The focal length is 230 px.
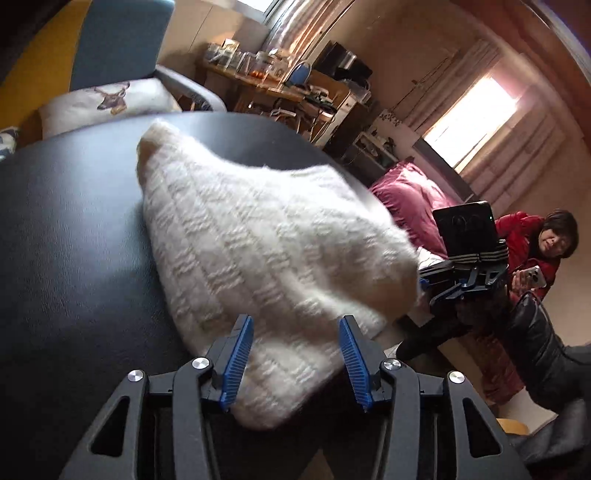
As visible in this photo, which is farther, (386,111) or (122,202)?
(386,111)

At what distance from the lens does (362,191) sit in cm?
60.5

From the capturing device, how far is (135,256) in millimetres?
183

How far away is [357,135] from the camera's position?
2370 millimetres

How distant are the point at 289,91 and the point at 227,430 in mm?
1524

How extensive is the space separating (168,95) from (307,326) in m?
0.902

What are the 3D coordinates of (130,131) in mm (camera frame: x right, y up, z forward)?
(-299, 230, 281)

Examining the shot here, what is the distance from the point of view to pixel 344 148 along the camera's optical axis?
98.11 inches

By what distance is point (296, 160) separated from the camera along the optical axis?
508 millimetres

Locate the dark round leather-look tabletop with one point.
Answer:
[74,240]

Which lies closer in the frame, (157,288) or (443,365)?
(157,288)

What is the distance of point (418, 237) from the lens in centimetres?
87.5

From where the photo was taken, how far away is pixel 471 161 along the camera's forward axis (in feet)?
6.281

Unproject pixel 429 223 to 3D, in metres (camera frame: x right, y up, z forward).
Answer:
(0.617, 0.156, 0.897)

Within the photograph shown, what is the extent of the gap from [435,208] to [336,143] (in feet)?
5.919

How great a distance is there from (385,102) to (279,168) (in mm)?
2626

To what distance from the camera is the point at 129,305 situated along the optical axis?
0.155 metres

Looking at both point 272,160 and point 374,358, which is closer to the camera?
point 374,358
